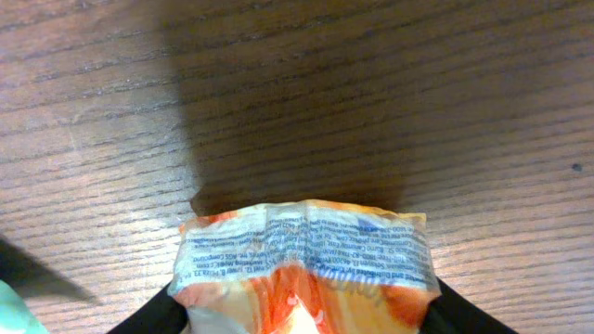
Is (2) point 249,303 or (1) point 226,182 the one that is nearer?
(2) point 249,303

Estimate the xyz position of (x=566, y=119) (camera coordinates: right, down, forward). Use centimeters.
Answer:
(7.1, -1.2, 7.7)

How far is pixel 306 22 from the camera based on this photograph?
0.217 feet

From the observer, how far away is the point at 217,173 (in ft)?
0.275

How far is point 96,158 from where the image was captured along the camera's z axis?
81mm

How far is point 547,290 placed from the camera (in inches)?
4.24

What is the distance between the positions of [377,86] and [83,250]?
0.336 feet

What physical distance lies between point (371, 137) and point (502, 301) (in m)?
0.086

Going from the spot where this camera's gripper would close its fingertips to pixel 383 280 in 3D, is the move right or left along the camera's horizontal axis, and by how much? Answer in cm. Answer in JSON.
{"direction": "right", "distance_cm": 1.9}

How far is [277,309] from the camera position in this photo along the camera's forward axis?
67 mm

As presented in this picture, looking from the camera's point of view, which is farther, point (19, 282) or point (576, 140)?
point (19, 282)

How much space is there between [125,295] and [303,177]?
0.260 feet

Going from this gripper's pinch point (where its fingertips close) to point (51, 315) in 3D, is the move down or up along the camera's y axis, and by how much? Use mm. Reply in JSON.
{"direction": "down", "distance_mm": 21}

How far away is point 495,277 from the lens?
0.104 metres

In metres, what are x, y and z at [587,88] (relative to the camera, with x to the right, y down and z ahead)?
(0.072, -0.019, 0.074)

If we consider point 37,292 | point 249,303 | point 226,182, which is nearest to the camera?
point 249,303

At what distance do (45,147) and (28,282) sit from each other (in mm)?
57

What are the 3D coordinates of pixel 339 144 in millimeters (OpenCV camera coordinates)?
(12, -6, 80)

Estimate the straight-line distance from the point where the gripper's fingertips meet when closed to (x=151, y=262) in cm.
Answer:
4.7

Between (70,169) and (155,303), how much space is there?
0.153ft

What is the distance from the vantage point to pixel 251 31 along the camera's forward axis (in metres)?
0.067

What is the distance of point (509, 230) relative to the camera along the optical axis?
3.71 inches

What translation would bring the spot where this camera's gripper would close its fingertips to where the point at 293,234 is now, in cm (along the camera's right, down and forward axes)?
(0.0, -1.9, -2.3)

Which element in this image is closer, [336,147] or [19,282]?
[336,147]

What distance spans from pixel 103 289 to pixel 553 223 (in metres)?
0.151

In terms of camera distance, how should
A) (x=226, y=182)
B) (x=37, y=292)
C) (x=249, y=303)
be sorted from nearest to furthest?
(x=249, y=303), (x=226, y=182), (x=37, y=292)

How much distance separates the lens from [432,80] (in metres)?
0.072
